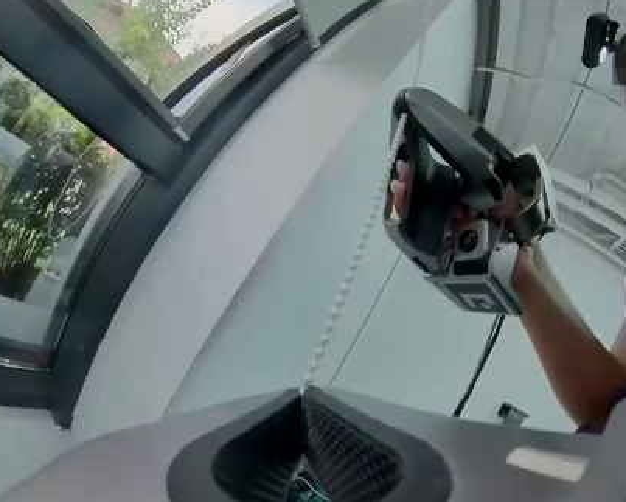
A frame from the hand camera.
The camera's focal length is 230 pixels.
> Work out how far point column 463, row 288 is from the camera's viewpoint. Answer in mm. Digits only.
172
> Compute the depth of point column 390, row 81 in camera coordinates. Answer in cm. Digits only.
34.9
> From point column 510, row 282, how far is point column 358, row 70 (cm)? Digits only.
43.2
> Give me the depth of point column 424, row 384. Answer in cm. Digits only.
131.3
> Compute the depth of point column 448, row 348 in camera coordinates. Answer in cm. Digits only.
136.2
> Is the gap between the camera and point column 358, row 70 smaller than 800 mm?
Yes.
